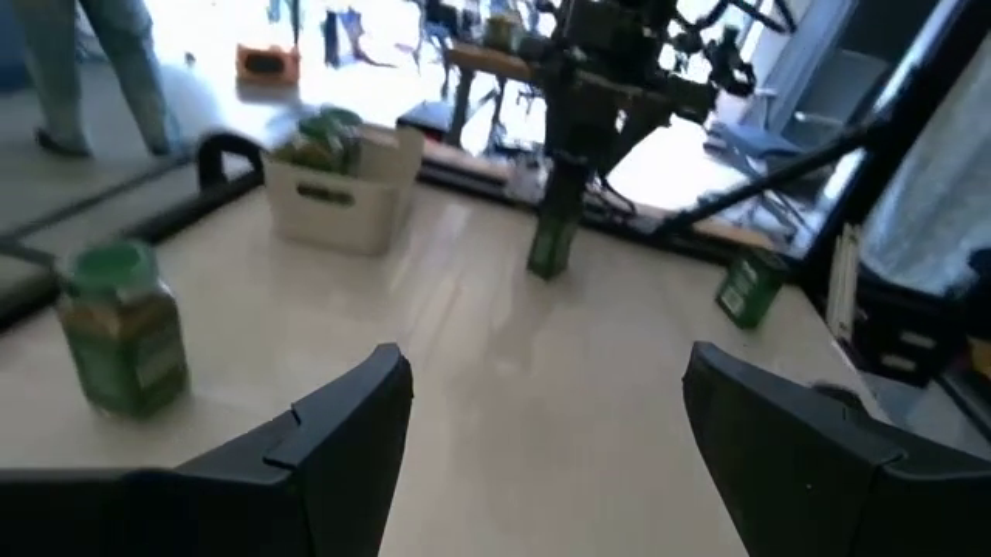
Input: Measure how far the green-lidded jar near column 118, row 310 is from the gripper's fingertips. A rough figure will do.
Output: 0.27 metres
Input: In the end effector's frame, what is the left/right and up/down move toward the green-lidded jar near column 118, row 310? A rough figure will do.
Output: 0.22 metres to the left, 0.05 metres down
